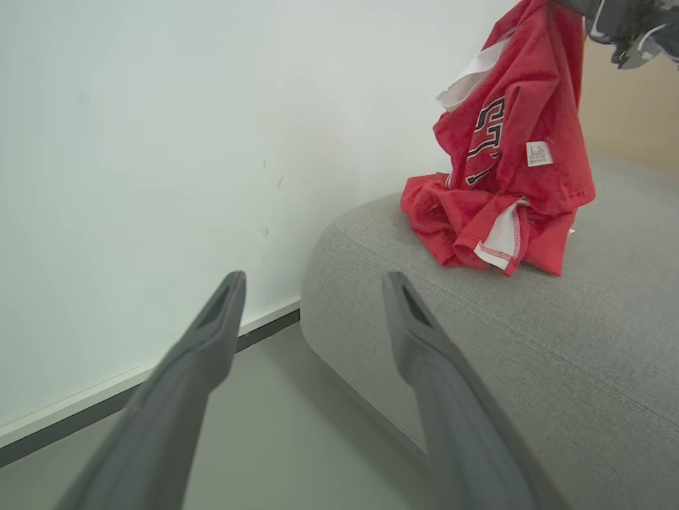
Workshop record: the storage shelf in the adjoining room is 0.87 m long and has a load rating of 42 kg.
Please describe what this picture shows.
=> A red garment with white parts is held up by a gripper at the upper right so that it rests on a grey upholstered surface beside a white wall, while two grey gripper fingers appear in the foreground.
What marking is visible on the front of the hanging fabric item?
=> It bears dark lettering with a light outline.
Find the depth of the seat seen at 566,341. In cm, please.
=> Close to 33.7 centimetres.
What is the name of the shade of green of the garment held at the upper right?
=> The garment is red, not green.
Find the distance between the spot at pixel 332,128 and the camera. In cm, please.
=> That's 60.4 centimetres.
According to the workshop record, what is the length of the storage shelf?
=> 0.87 m
